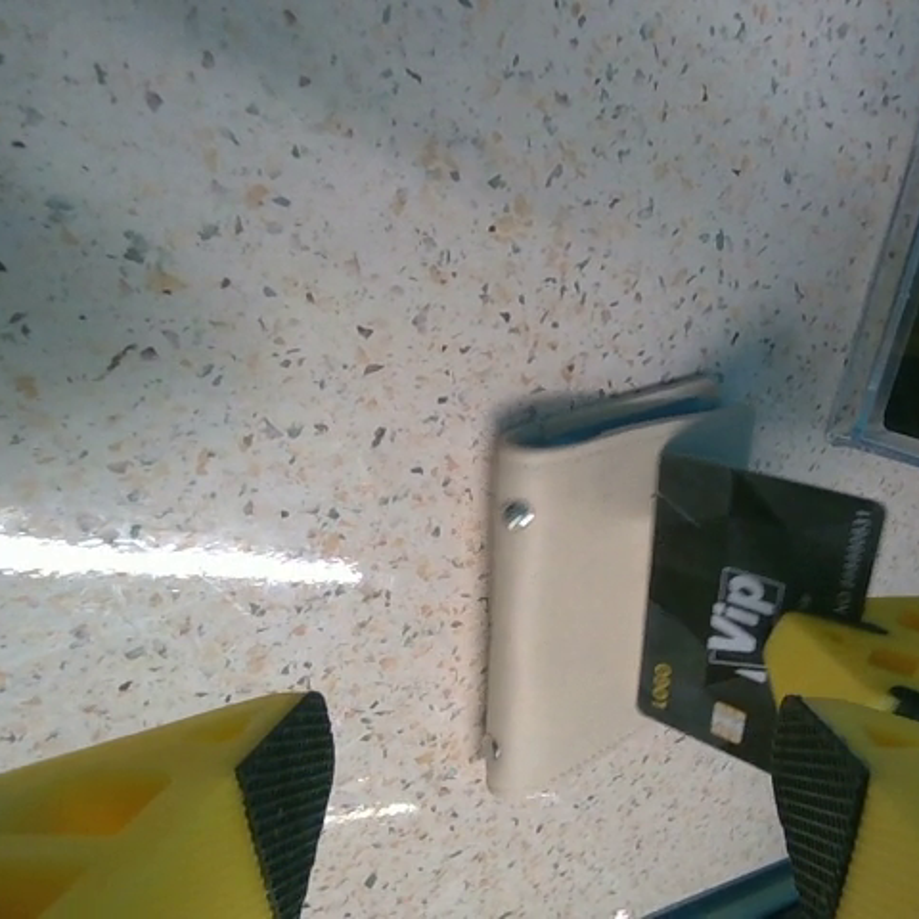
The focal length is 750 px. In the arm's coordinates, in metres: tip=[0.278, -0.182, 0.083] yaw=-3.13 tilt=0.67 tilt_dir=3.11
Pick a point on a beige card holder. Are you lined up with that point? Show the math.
Beige card holder: pixel (573, 502)
Where the gripper would land, going straight down: (318, 492)
Gap right in the picture ≈ 0.056 m
Gap up in the picture ≈ -0.020 m
Picture right, in the arm's axes = (cos(yaw), sin(yaw)) = (cos(-3.13), sin(-3.13)) = (-1.000, -0.012)
Picture up, in the arm's axes = (-sin(yaw), cos(yaw)) = (0.012, -1.000)
Move = gap right × picture right + gap up × picture up = 0.056 × (-1.000, -0.012) + (-0.020) × (0.012, -1.000) = (-0.056, 0.019) m
Target = tip + move = (0.278, -0.182) + (-0.056, 0.019) = (0.222, -0.163) m
Length of the move = √((-0.056)² + 0.019²) = 0.059 m
Lined up (within 0.02 m)? 0.059 ≥ 0.02, so no
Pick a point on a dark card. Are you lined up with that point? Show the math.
Dark card: pixel (753, 546)
Where the gripper would land, going straight down: (318, 492)
Gap right in the picture ≈ 0.091 m
Gap up in the picture ≈ -0.032 m
Picture right, in the arm's axes = (cos(yaw), sin(yaw)) = (cos(-3.13), sin(-3.13)) = (-1.000, -0.012)
Picture up, in the arm's axes = (-sin(yaw), cos(yaw)) = (0.012, -1.000)
Move = gap right × picture right + gap up × picture up = 0.091 × (-1.000, -0.012) + (-0.032) × (0.012, -1.000) = (-0.091, 0.031) m
Target = tip + move = (0.278, -0.182) + (-0.091, 0.031) = (0.187, -0.151) m
Length of the move = √((-0.091)² + 0.031²) = 0.096 m
Lined up (within 0.02 m)? 0.096 ≥ 0.02, so no
